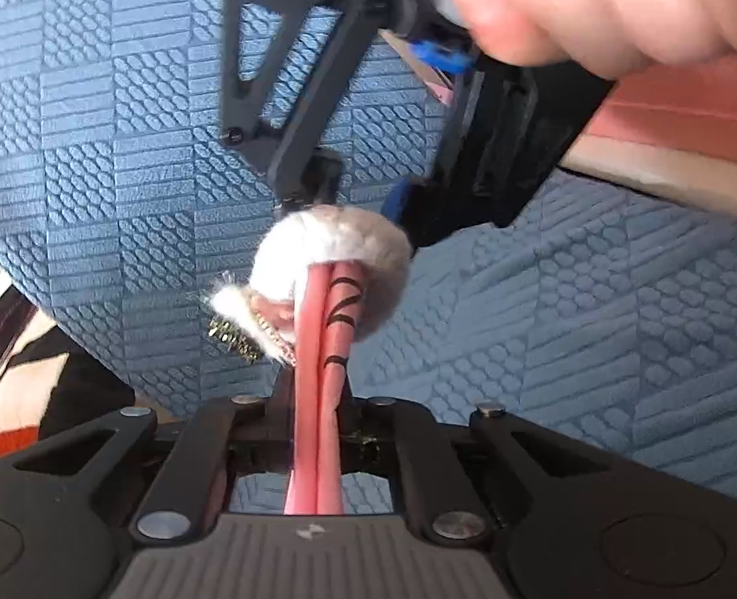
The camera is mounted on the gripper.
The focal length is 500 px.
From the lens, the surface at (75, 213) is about 35.2 cm away.
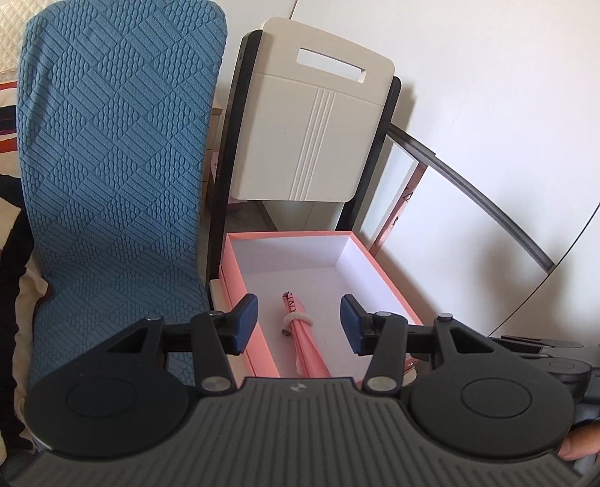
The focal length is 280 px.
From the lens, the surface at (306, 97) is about 47.6 cm away.
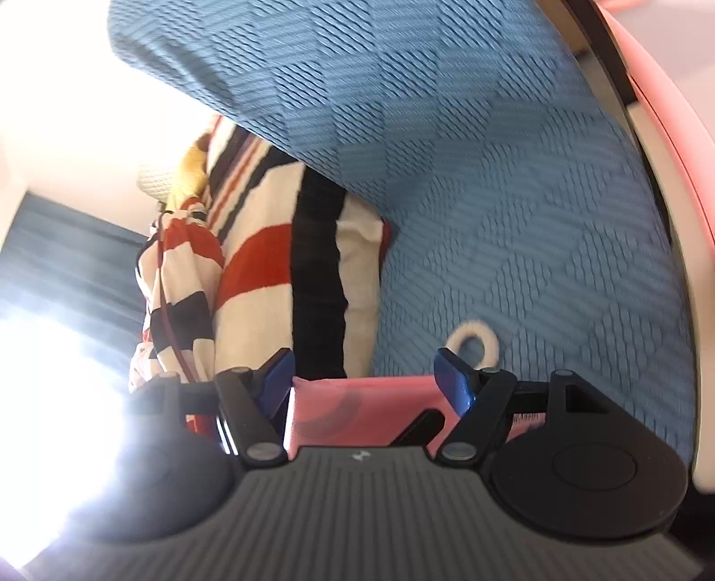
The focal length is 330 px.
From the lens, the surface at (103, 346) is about 215.7 cm away.
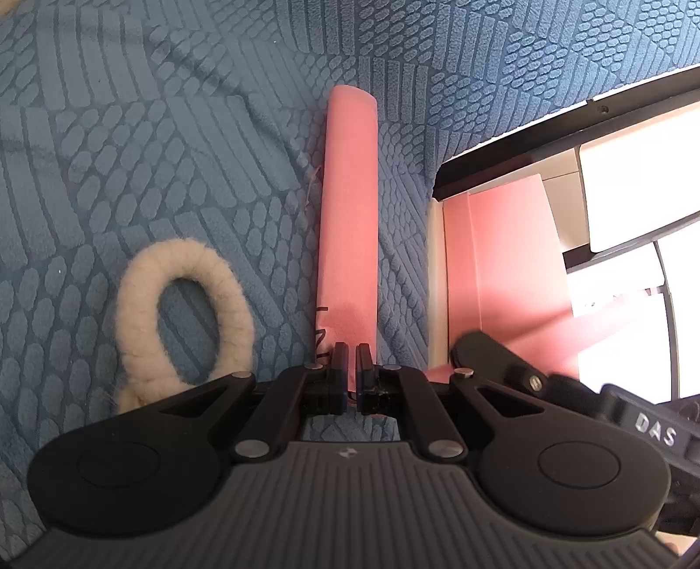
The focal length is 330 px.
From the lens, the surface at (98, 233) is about 9.2 cm away.
